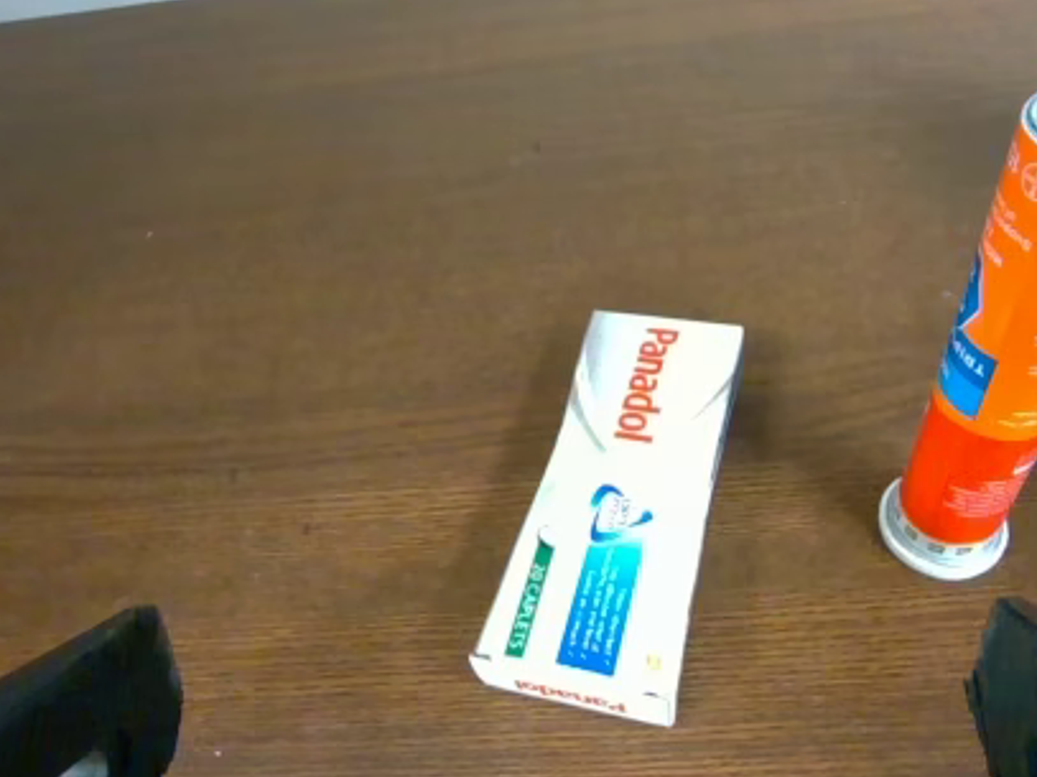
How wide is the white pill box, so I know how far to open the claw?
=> Roughly 4.6 centimeters
